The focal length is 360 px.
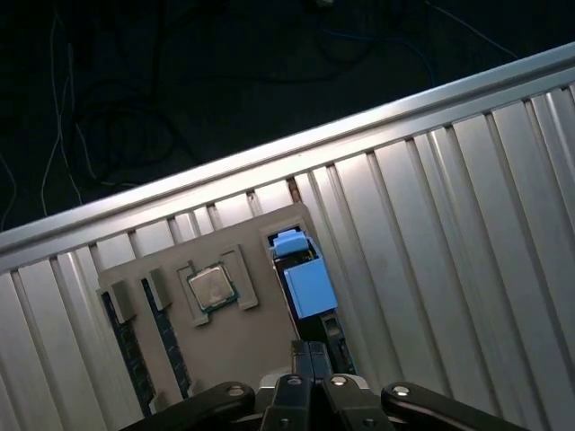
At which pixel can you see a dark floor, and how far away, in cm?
(179, 81), 112.9 cm

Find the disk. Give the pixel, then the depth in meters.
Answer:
(305, 284), 0.178 meters

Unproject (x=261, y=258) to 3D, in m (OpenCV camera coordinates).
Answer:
(-0.024, 0.035, 0.330)

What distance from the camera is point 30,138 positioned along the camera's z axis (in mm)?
1156

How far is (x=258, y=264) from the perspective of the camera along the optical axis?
1.082ft

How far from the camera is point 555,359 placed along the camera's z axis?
33.9cm

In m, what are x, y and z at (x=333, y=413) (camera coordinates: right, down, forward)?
(0.013, 0.053, 0.096)

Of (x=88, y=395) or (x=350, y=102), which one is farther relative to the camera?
(x=350, y=102)

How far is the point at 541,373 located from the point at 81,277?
1.481 ft

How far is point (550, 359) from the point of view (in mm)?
339

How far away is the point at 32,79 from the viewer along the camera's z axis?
1154 mm

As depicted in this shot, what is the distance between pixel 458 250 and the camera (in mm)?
338

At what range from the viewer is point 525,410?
0.340m

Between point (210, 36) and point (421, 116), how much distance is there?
0.996 metres

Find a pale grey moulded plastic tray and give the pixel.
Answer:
(239, 354)

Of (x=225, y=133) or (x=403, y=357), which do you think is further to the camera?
(x=225, y=133)

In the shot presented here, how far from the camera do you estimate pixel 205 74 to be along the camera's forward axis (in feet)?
3.698

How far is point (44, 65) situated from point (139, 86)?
33.1 centimetres

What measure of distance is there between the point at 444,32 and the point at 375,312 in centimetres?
112.9

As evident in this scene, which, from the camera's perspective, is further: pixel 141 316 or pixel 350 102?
pixel 350 102
